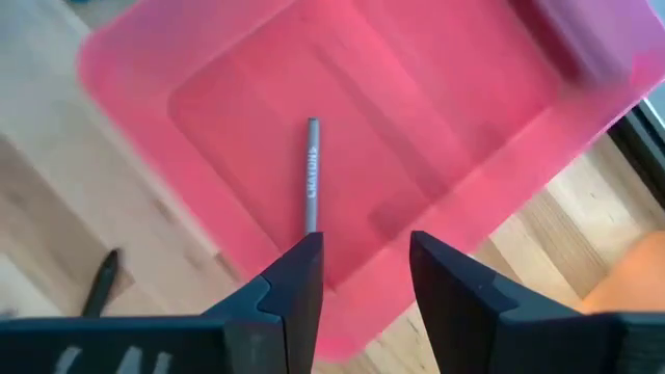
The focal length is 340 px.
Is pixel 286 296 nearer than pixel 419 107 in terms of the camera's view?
Yes

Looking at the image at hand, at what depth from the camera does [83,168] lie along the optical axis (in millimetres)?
207

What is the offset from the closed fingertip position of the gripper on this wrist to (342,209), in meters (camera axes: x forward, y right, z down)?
(0.119, -0.009, -0.004)

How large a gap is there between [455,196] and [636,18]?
150mm

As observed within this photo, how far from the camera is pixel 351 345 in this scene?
164 millimetres

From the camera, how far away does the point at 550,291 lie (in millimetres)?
248

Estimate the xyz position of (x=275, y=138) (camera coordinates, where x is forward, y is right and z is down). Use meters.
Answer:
(0.223, -0.042, -0.032)

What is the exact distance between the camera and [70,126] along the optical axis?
0.206 meters

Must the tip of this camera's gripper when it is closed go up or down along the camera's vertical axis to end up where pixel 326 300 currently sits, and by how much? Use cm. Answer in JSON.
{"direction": "down", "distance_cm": 5.7}

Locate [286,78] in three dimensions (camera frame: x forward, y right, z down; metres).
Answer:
(0.224, -0.035, -0.073)

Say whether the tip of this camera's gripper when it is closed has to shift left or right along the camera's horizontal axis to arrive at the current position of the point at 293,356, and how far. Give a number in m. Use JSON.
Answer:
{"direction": "left", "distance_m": 0.019}

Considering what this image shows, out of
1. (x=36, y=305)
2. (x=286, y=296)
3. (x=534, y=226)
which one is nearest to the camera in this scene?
(x=286, y=296)

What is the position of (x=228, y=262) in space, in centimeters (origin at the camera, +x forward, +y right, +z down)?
(21.8, -7.2, 4.8)

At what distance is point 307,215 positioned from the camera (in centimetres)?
22.1

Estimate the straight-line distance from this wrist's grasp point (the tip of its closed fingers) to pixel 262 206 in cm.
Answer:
12.8

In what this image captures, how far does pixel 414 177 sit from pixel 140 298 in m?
0.194

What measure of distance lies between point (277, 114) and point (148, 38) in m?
0.082

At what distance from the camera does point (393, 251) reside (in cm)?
23.2

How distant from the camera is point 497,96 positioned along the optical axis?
0.244 metres

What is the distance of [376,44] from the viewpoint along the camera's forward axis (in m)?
0.233

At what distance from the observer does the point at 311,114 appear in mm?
226

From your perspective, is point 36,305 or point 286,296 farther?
point 36,305

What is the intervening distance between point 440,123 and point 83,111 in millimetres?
232

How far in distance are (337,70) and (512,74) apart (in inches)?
5.11

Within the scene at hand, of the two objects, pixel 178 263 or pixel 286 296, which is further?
pixel 178 263

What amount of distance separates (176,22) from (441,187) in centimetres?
19.5

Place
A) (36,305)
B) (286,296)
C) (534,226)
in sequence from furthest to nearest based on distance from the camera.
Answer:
(534,226)
(36,305)
(286,296)
